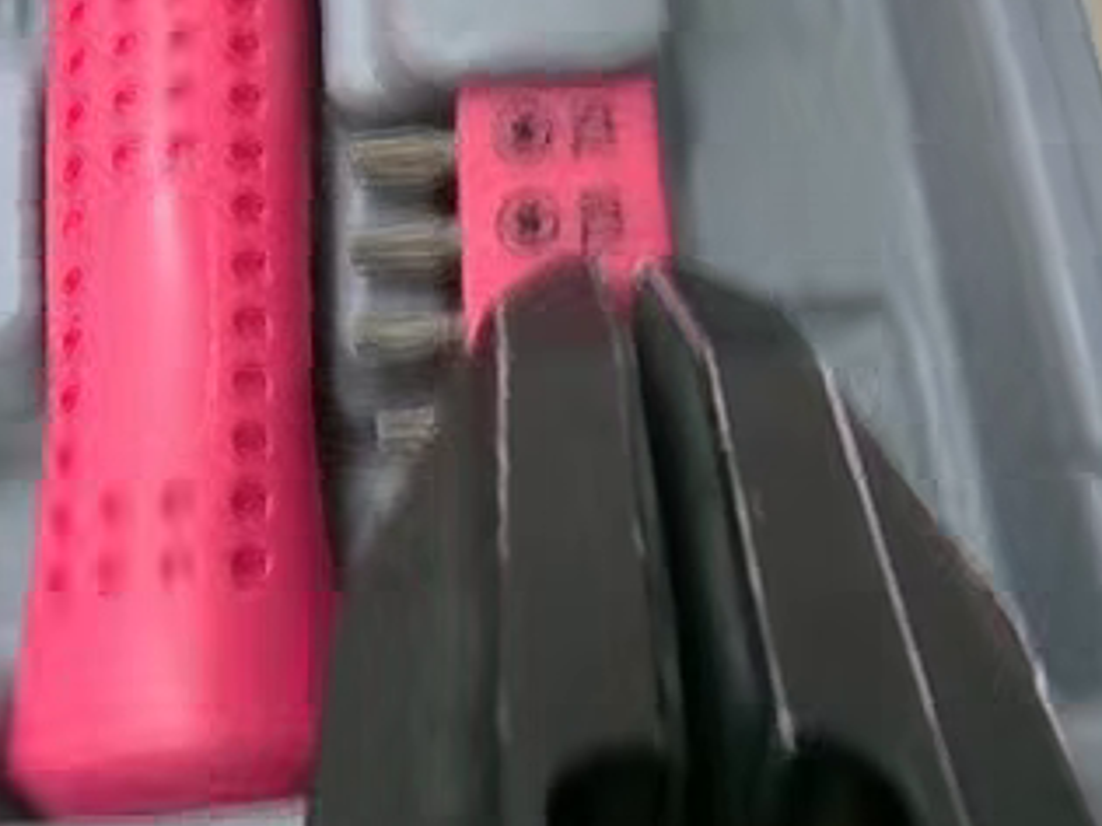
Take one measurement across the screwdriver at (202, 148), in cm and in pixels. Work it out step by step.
Real size ≈ 2.0 cm
Edges: (48, 140), (310, 154)
Apparent size = √((310 − 48)² + (154 − 140)²) = 262 px
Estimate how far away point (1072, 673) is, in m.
0.097
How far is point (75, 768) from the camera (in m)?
0.086
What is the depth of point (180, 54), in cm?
10.6
